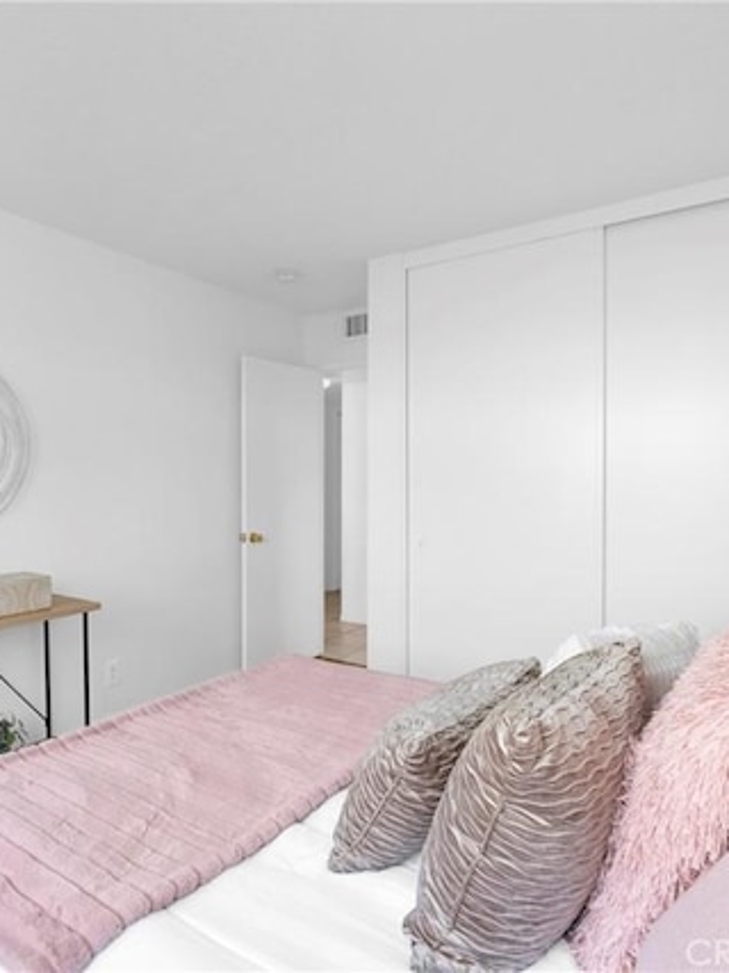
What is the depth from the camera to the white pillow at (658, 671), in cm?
138.8
